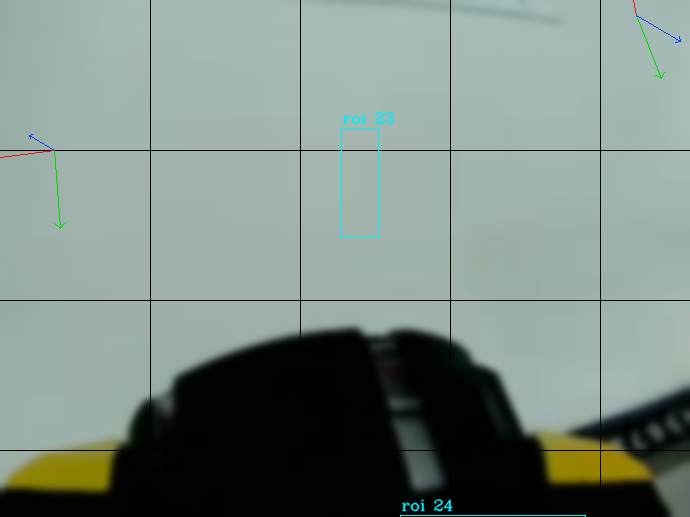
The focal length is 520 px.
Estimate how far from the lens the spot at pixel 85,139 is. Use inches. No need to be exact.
10 in

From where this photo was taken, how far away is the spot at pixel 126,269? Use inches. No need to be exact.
8 in

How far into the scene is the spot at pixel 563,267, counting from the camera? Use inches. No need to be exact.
9 in

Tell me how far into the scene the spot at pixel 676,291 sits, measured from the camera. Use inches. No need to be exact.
9 in

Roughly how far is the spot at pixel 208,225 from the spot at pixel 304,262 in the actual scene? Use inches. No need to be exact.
2 in

